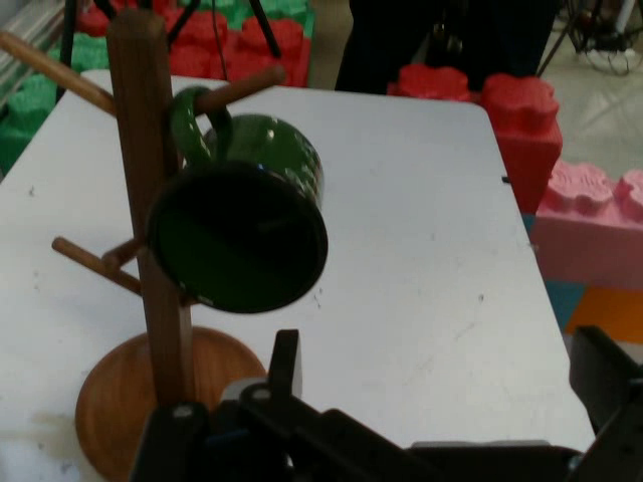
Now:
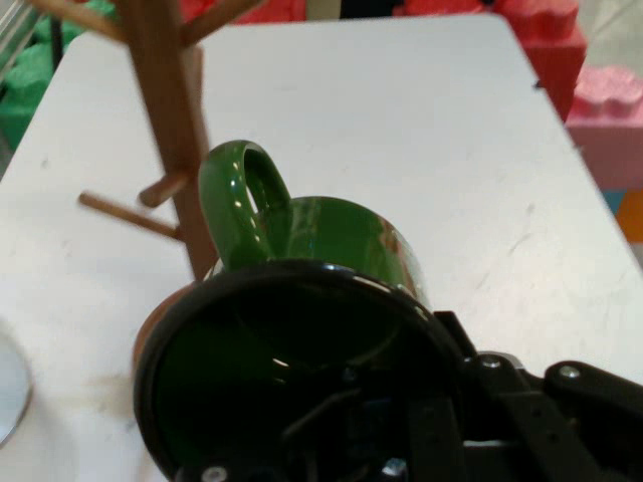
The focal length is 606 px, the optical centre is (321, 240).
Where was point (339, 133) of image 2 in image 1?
hidden
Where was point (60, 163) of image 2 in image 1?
[45, 195]
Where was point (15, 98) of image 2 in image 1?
[14, 122]
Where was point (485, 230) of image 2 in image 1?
[436, 314]
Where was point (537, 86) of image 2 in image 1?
[504, 181]
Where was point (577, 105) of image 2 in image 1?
[549, 198]
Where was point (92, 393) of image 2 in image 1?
[36, 427]
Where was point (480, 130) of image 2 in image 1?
[447, 216]
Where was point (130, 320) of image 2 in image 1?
[84, 360]
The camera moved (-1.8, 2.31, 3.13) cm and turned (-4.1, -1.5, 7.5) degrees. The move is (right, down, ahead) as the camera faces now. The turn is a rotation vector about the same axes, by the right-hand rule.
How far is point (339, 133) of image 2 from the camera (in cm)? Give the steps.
Same point in image 1: hidden, so can't triangulate
Depth by eye ≈ 67.3 cm
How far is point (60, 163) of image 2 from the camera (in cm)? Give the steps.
Same point in image 1: (45, 195)
Lens distortion: small
Corrected for the turn = (45, 195) rotated by (4.1, 1.5, -7.5) degrees = (56, 187)
Disparity in y = 187 - 163 = 24 px
Pixels from centre = 187 - 240 = -53 px
Depth = (focal length × move down - pixels from centre × move ahead) / disparity = (606 × 2.31 - (-53) × 3.13) / 24 = (1399.86 - (-165.89)) / 24 = 1565.75 / 24 = 65.2 cm
